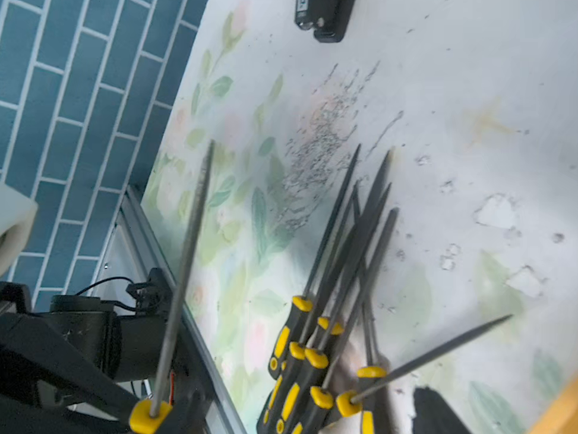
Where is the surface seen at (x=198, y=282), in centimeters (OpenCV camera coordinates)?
(-9.7, 6.4, 44.1)

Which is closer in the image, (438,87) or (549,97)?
(549,97)

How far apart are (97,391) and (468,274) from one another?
184mm

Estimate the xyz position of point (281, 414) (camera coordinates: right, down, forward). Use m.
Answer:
(-0.004, 0.122, 0.281)

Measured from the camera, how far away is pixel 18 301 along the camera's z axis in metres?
0.186

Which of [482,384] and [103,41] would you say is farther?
[103,41]

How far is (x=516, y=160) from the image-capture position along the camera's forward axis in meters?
0.204

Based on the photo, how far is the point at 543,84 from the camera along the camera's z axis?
198 mm

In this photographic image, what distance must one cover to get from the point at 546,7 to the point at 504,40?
2.4 cm

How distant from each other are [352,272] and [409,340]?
0.170 feet

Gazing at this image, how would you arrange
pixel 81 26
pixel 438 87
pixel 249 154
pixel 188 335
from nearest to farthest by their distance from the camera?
pixel 438 87 < pixel 249 154 < pixel 188 335 < pixel 81 26

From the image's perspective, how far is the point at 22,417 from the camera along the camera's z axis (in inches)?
5.99

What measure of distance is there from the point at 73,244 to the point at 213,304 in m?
0.369

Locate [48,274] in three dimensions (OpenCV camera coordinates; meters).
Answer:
(-0.386, 0.083, 0.659)

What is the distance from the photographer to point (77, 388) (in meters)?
0.167

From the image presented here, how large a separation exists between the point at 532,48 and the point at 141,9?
52.3 cm

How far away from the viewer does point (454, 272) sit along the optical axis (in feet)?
0.739

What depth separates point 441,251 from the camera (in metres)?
0.232

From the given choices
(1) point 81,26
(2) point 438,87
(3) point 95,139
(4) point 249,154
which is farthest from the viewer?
(3) point 95,139

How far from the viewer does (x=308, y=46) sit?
13.54 inches

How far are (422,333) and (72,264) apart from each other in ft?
2.015

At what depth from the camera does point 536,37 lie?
202 mm
